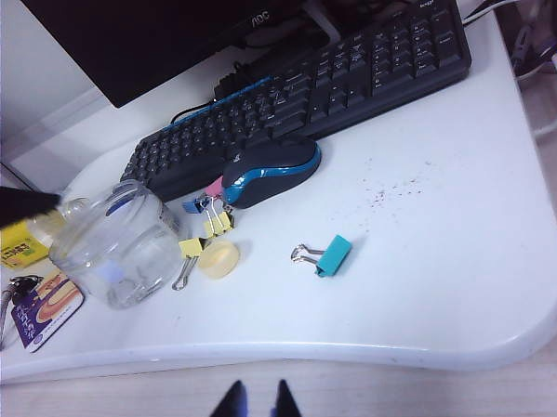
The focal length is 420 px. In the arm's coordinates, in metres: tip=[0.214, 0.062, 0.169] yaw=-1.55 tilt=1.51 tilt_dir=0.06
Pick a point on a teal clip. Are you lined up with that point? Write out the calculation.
Teal clip: pixel (333, 255)
Going straight down, the gripper lands: below the picture
Gap right in the picture ≈ -0.020 m
Gap up in the picture ≈ 0.146 m
Picture right, in the arm's axes = (cos(yaw), sin(yaw)) = (cos(-1.55), sin(-1.55)) = (0.021, -1.000)
Picture up, in the arm's axes = (-sin(yaw), cos(yaw)) = (1.000, 0.021)
Move = gap right × picture right + gap up × picture up = -0.020 × (0.021, -1.000) + 0.146 × (1.000, 0.021) = (0.146, 0.023) m
New position = tip + move = (0.214, 0.062) + (0.146, 0.023) = (0.360, 0.085) m
Distance to move = √(0.146² + 0.023²) = 0.148 m
Lined up (within 0.02 m)? 0.148 ≥ 0.02, so no
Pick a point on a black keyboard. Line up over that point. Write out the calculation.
Black keyboard: pixel (404, 58)
Going straight down, the gripper lands: below the picture
Gap right in the picture ≈ 0.072 m
Gap up in the picture ≈ 0.335 m
Picture right, in the arm's axes = (cos(yaw), sin(yaw)) = (cos(-1.55), sin(-1.55)) = (0.021, -1.000)
Picture up, in the arm's axes = (-sin(yaw), cos(yaw)) = (1.000, 0.021)
Move = gap right × picture right + gap up × picture up = 0.072 × (0.021, -1.000) + 0.335 × (1.000, 0.021) = (0.337, -0.065) m
New position = tip + move = (0.214, 0.062) + (0.337, -0.065) = (0.551, -0.003) m
Distance to move = √(0.337² + (-0.065)²) = 0.343 m
Lined up already (within 0.02 m)? 0.343 ≥ 0.02, so no
